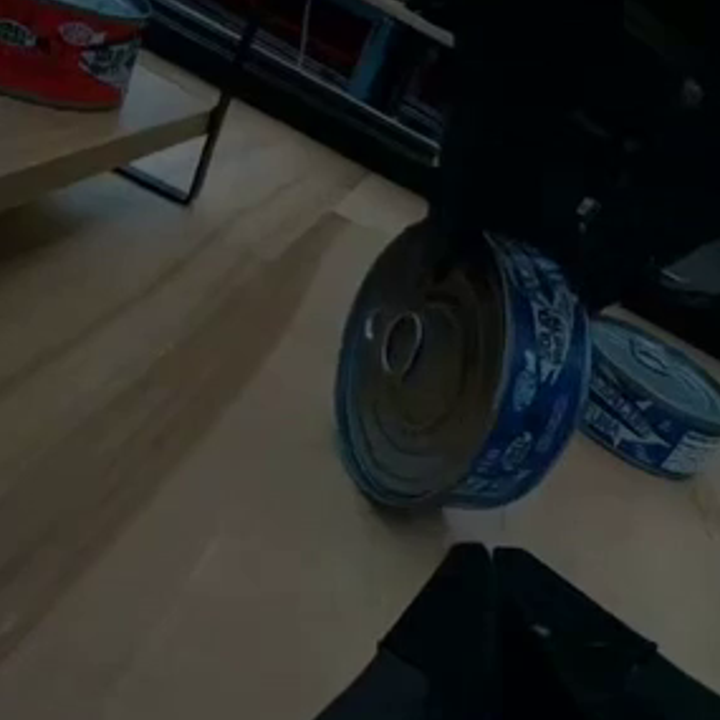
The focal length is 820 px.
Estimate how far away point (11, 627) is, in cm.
16.2
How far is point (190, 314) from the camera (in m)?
0.294
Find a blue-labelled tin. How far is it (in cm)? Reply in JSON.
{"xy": [463, 360], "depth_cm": 22.0}
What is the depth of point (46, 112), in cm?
25.8
